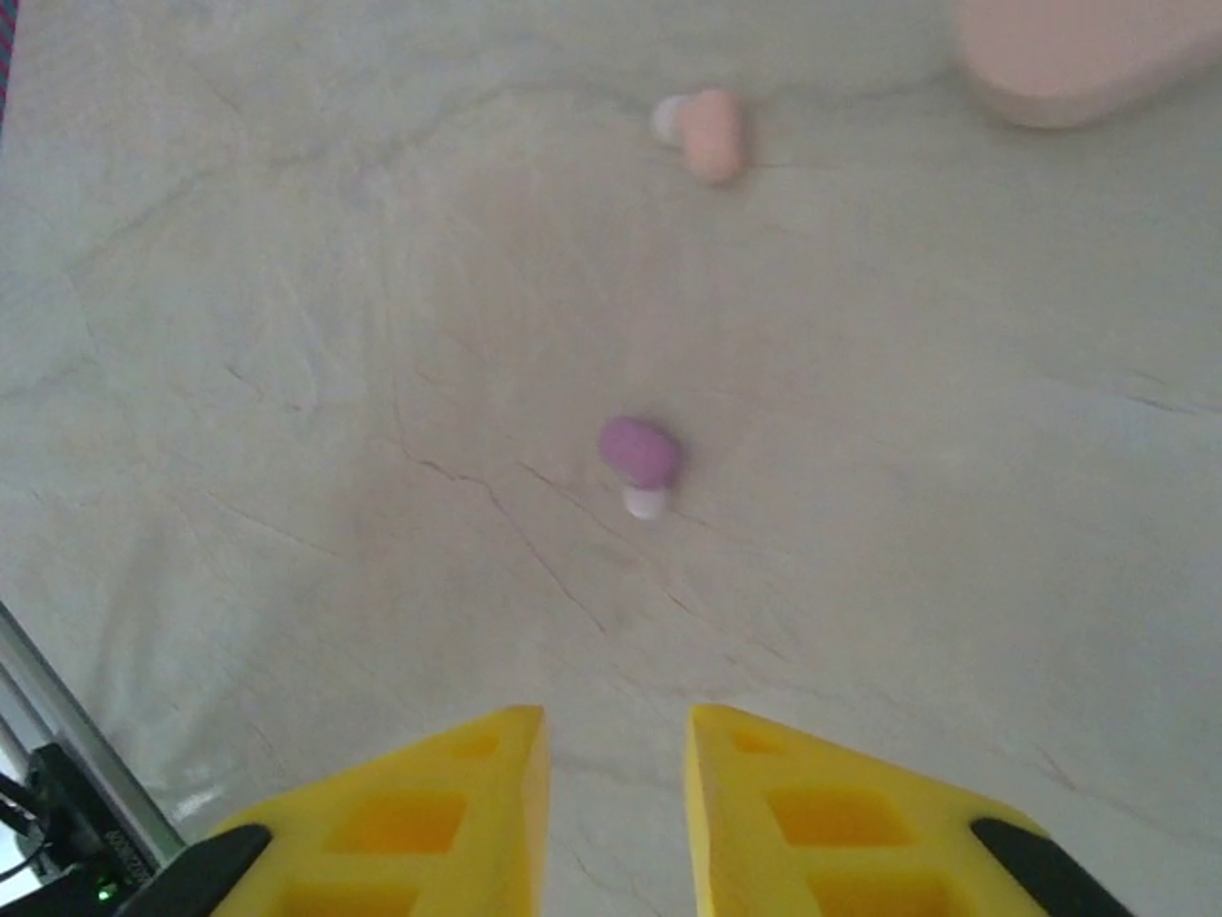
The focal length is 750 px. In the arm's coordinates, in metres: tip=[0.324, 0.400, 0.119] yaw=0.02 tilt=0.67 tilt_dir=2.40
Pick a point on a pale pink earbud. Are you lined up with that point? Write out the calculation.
Pale pink earbud: pixel (713, 134)
Going straight down, the gripper lands at: (823, 599)
Error right in the picture ≈ -0.021 m
Error up in the picture ≈ 0.110 m
Picture right, in the arm's axes = (cos(yaw), sin(yaw)) = (cos(0.02), sin(0.02)) = (1.000, 0.020)
Picture up, in the arm's axes = (-sin(yaw), cos(yaw)) = (-0.020, 1.000)
Move = error right * picture right + error up * picture up = -0.021 * (1.000, 0.020) + 0.110 * (-0.020, 1.000) = (-0.023, 0.110) m
Target = tip + move = (0.324, 0.400) + (-0.023, 0.110) = (0.301, 0.510) m
Length of the move = sqrt((-0.023)^2 + 0.110^2) = 0.112 m
Lined up (within 0.02 m)? 0.112 >= 0.02, so no
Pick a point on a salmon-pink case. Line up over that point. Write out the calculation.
Salmon-pink case: pixel (1089, 56)
Going straight down, the gripper lands at: (823, 599)
Error right in the picture ≈ 0.053 m
Error up in the picture ≈ 0.104 m
Picture right, in the arm's axes = (cos(yaw), sin(yaw)) = (cos(0.02), sin(0.02)) = (1.000, 0.020)
Picture up, in the arm's axes = (-sin(yaw), cos(yaw)) = (-0.020, 1.000)
Move = error right * picture right + error up * picture up = 0.053 * (1.000, 0.020) + 0.104 * (-0.020, 1.000) = (0.051, 0.105) m
Target = tip + move = (0.324, 0.400) + (0.051, 0.105) = (0.375, 0.505) m
Length of the move = sqrt(0.051^2 + 0.105^2) = 0.117 m
Already lined up (within 0.02 m)? 0.117 >= 0.02, so no
